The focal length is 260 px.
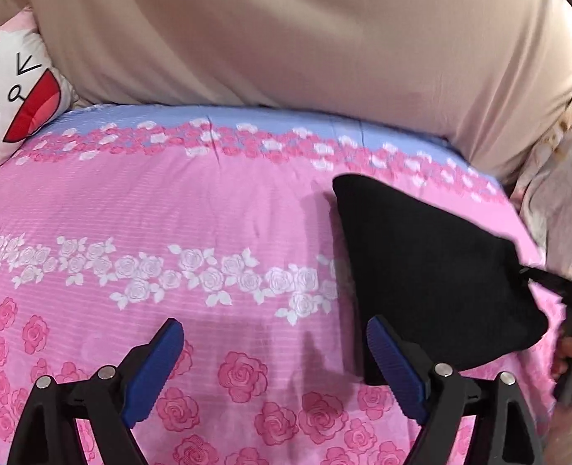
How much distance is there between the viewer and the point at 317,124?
0.499 m

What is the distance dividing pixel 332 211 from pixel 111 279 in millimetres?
258

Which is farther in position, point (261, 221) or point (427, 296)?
point (261, 221)

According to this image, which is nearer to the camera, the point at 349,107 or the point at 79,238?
the point at 79,238

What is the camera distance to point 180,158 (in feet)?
1.121

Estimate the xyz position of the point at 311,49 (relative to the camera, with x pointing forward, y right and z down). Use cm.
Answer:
(34.7, 4.6, -30.8)

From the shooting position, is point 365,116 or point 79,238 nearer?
point 79,238

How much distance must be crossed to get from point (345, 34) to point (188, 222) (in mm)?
383

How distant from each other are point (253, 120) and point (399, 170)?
0.297 metres

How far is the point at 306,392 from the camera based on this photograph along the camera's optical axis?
0.162 metres

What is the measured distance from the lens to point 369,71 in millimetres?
379

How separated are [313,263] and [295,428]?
0.504 feet

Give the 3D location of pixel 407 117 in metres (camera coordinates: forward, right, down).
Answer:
(0.485, 0.274, -0.260)

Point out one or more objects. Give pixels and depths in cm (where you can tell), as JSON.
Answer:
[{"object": "beige fabric backrest", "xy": [296, 40], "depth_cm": 33.2}, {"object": "pink rose-patterned bed", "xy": [151, 226], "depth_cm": 24.3}, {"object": "black pants", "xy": [434, 275], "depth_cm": 21.5}, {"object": "white cat-face cushion", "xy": [2, 106]}]

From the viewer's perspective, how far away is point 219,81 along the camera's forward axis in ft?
1.422

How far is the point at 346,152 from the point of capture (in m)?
0.445

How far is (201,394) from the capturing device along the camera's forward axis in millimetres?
147

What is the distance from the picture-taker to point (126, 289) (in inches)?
7.43
